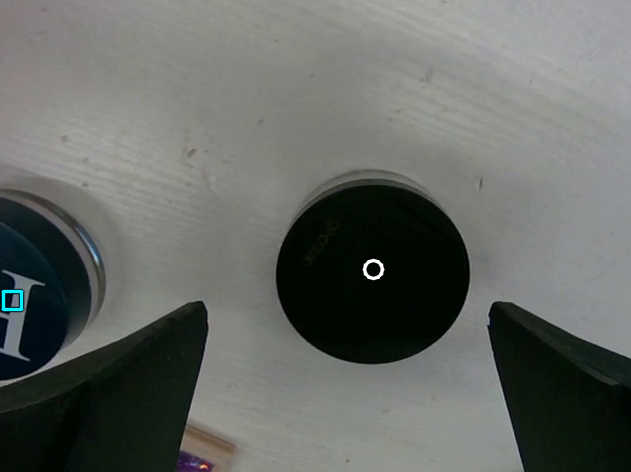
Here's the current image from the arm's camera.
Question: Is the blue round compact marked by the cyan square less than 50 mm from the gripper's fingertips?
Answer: No.

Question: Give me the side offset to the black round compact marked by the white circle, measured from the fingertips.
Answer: 9 mm right.

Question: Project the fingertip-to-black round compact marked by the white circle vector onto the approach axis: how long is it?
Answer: 12 mm.

